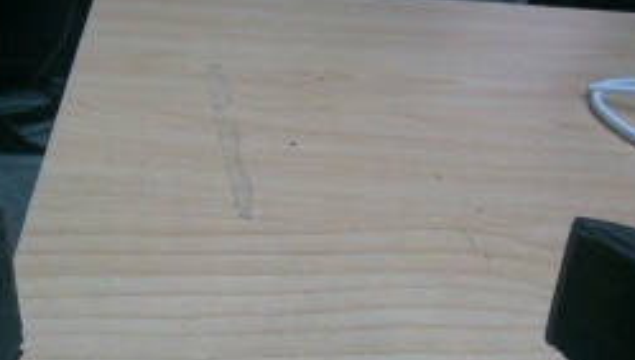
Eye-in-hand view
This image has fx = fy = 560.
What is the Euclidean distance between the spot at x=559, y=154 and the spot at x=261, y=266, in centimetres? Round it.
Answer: Looks like 19 cm.
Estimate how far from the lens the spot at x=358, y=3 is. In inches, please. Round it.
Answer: The camera is 19 in from the spot at x=358, y=3.
